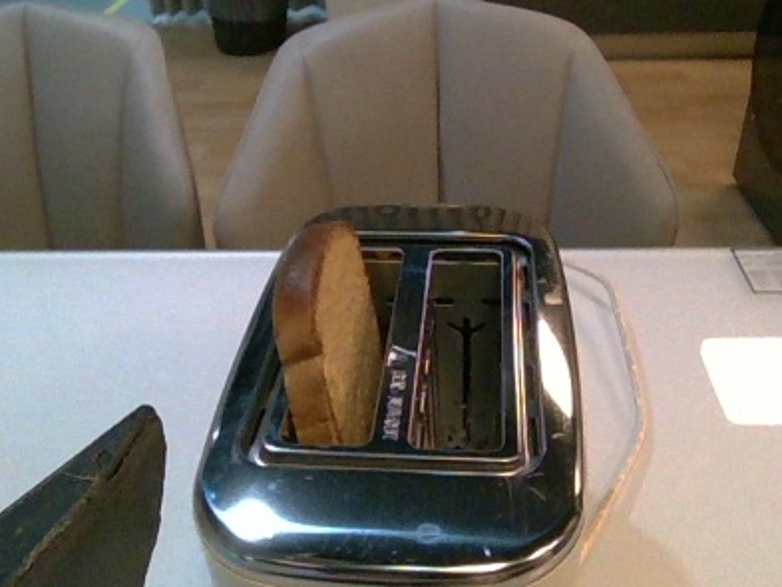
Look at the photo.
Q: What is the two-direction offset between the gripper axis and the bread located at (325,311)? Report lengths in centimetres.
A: To line the gripper up with the bread located at (325,311) in its own frame, it should move 5.0 cm to the left and 11.8 cm down.
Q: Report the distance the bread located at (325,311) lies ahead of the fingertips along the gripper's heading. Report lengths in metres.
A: 0.205 m or so.
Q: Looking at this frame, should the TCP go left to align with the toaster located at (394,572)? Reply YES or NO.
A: YES
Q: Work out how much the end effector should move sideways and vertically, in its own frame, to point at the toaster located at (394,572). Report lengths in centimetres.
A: Move 1.8 cm to the left and 15.4 cm down.
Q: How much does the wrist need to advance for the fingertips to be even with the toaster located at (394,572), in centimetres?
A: About 10.2 cm.
